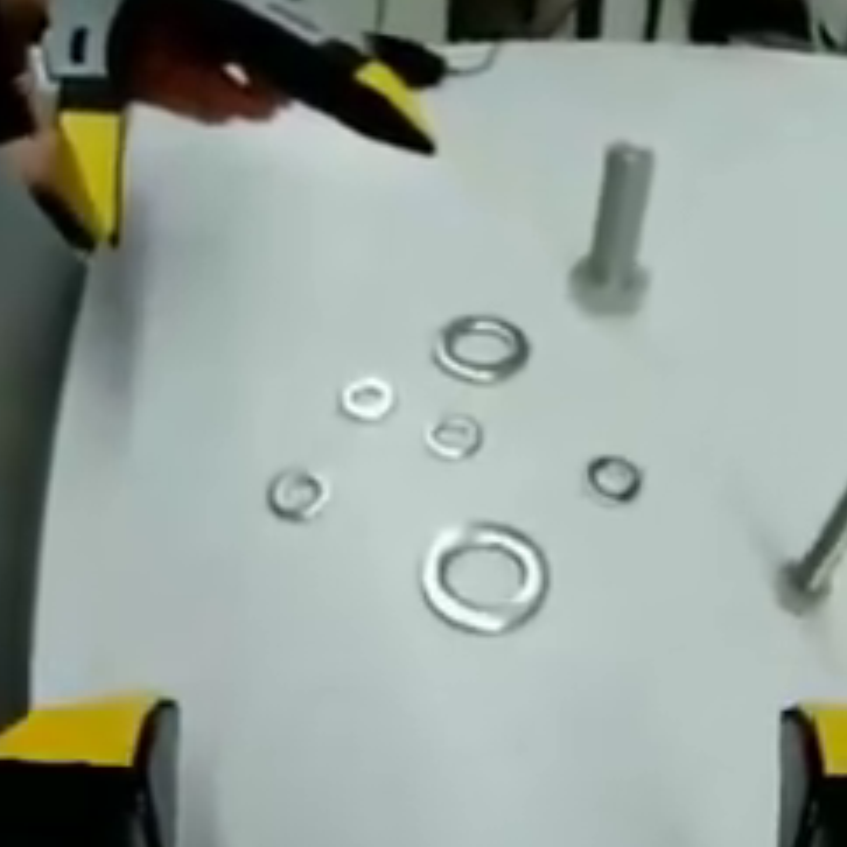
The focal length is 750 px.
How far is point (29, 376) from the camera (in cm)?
27.3
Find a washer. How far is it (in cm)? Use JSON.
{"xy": [470, 540], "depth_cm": 21.5}
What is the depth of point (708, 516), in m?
0.22
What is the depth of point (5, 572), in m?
0.21
